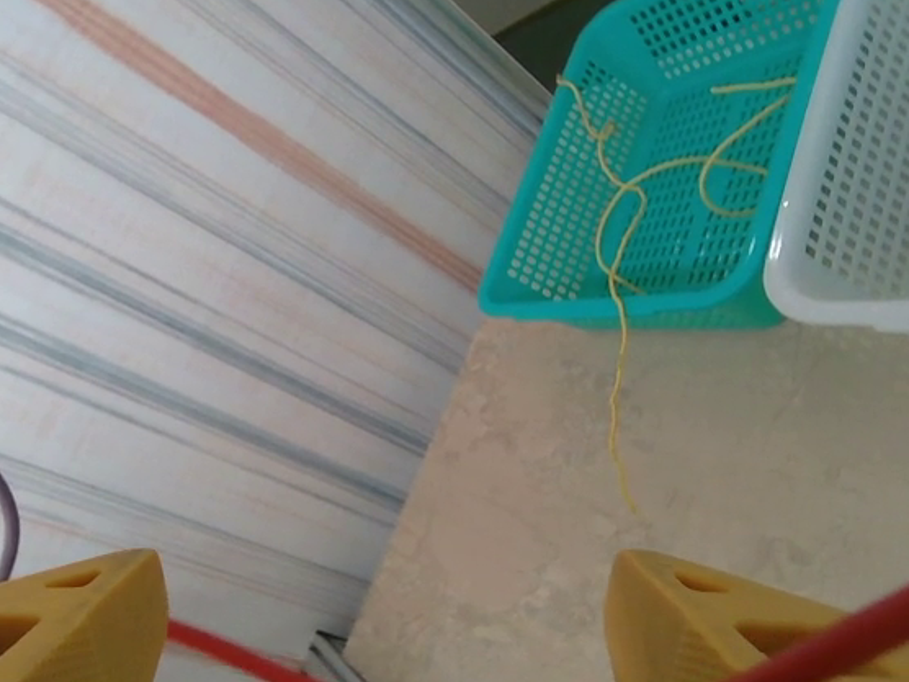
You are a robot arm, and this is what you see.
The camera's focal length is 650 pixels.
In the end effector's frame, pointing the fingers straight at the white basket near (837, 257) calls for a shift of 10.5 in right and 2.0 in down.
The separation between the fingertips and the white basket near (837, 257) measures 15.8 in.
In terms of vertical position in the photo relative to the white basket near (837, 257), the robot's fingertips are further down.
